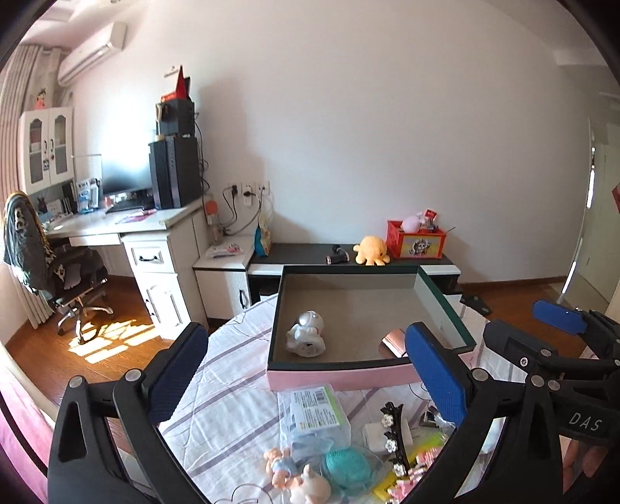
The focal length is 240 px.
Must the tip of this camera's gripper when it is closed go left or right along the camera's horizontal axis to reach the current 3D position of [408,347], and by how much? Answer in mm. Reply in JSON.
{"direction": "right", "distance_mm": 51}

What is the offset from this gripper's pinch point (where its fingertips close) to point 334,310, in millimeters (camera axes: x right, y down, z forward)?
(54, 64, 285)

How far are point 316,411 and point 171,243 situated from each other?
983mm

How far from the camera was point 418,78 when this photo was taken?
1046 millimetres

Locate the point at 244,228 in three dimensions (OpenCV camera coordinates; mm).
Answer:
(-370, -161, 1440)

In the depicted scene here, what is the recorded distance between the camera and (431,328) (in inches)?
14.11

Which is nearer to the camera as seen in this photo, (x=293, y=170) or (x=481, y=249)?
(x=293, y=170)

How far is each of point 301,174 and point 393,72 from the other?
2.897ft

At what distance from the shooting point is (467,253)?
59.51 inches

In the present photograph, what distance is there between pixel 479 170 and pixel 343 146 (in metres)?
0.987

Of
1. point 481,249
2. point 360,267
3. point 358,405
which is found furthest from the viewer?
point 481,249

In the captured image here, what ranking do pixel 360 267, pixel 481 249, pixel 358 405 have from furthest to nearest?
pixel 481 249 > pixel 360 267 > pixel 358 405

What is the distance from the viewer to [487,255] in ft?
4.960

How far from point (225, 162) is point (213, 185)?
0.163 m

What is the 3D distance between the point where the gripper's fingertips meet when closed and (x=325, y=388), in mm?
163

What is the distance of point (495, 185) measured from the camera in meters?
1.284

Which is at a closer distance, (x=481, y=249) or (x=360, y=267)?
(x=360, y=267)

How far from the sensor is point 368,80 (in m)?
1.082

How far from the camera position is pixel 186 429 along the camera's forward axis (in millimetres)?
199

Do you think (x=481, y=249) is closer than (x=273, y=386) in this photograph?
No

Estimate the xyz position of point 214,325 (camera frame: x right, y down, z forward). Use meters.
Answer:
(-0.542, 0.423, 1.323)

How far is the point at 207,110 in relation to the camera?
1.157 metres

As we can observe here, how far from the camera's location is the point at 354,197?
1.379 m

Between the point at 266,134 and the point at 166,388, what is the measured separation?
139.1cm

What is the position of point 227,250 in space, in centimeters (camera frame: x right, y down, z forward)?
(-42.0, -2.4, 125.3)

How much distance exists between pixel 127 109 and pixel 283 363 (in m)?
1.896

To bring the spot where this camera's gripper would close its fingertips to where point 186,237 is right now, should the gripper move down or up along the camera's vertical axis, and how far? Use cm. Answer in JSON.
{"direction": "up", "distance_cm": 12.0}
